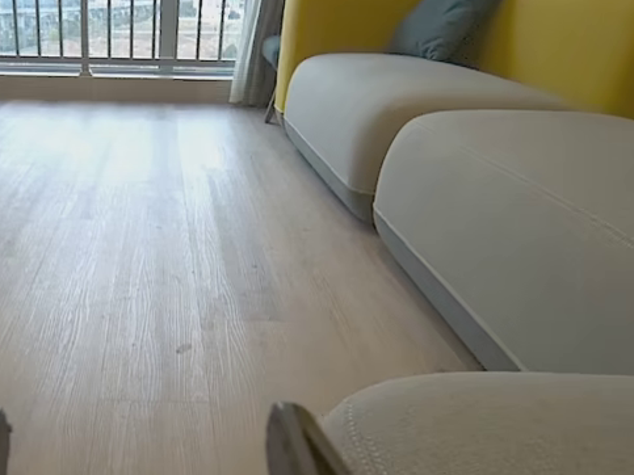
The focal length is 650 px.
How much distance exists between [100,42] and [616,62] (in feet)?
9.146

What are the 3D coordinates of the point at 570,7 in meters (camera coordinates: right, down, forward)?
(0.629, -0.589, 2.000)

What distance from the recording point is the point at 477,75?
212.5cm

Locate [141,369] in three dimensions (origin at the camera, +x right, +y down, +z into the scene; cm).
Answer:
(-29.3, 22.4, 106.7)

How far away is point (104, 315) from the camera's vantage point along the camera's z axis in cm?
123.5

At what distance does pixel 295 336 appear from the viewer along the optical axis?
1250 mm

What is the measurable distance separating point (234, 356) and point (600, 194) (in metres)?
0.589

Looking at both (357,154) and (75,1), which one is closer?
(357,154)

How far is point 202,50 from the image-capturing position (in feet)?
12.750

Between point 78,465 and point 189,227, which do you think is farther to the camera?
point 189,227

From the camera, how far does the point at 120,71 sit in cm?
366.9

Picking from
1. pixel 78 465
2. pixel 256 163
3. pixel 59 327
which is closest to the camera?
pixel 78 465

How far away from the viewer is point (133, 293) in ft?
4.414

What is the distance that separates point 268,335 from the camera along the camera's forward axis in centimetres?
124.7

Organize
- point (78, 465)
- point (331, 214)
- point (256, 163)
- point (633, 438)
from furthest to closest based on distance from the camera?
point (256, 163)
point (331, 214)
point (78, 465)
point (633, 438)

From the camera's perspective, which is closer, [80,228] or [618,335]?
[618,335]

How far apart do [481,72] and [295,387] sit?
1.578 meters

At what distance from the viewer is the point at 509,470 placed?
0.390 m

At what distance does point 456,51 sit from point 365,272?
3.768 feet

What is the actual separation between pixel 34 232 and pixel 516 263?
1.150 m

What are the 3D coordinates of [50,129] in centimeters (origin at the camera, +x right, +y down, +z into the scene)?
(-117.6, -50.5, 280.1)

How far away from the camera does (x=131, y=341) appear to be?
115.0 centimetres

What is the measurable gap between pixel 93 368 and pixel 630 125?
1.123 metres
